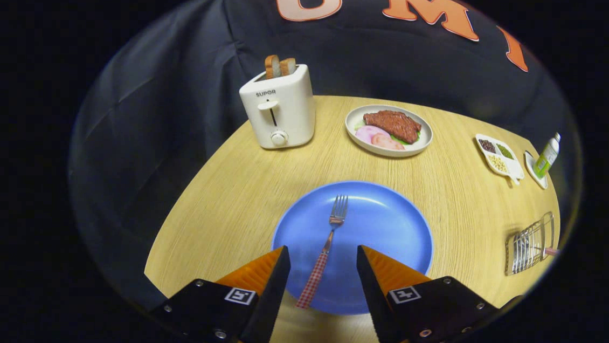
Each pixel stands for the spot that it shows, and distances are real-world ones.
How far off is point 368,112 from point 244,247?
444 millimetres

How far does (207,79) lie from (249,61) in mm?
217

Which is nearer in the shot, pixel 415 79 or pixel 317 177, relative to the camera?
pixel 317 177

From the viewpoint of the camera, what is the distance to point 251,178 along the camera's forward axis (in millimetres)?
337

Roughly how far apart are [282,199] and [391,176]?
0.19 m

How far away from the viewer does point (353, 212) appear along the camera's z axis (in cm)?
23.8

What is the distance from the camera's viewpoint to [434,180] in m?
0.26

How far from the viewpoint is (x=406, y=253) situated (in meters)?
0.17

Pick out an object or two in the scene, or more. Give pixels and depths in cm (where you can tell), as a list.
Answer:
- blue plate [389,219]: 21.6 cm
- toaster [278,108]: 29.9 cm
- wooden table [233,192]: 31.9 cm
- wire cutlery holder [529,244]
- fork [320,266]: 16.6 cm

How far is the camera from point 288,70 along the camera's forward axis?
0.30m

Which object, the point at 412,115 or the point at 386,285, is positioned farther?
the point at 412,115

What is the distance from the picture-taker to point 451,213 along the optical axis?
204mm

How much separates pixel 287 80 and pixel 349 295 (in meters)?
0.38

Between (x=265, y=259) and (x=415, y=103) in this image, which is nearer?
(x=265, y=259)

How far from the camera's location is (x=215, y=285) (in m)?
0.07

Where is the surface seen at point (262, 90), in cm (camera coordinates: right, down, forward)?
(-7.6, -16.0, 27.2)

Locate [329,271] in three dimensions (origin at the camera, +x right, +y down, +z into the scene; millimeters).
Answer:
(27, 140, 184)

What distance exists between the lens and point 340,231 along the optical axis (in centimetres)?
22.2
